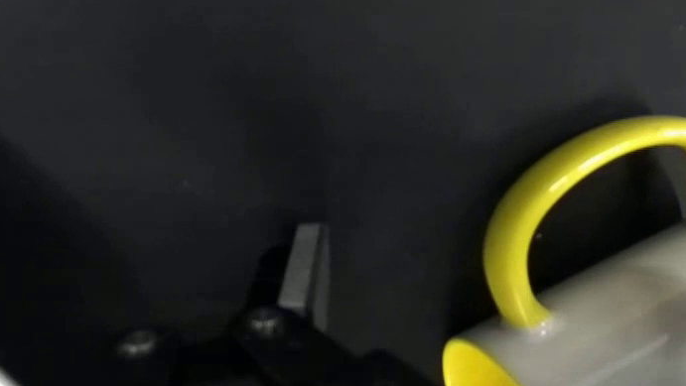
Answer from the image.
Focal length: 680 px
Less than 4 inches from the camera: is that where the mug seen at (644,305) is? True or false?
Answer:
false
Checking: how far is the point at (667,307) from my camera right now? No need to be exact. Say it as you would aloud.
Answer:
seven inches
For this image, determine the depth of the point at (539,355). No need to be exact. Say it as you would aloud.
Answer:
six inches
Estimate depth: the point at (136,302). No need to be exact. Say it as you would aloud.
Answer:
six inches
